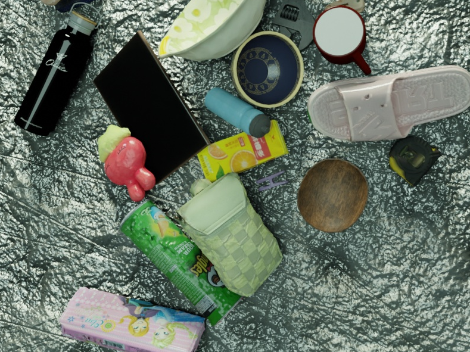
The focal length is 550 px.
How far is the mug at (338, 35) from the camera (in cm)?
79.8
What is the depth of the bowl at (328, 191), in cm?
83.8
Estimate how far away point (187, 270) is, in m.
0.837
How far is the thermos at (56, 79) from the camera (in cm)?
91.6
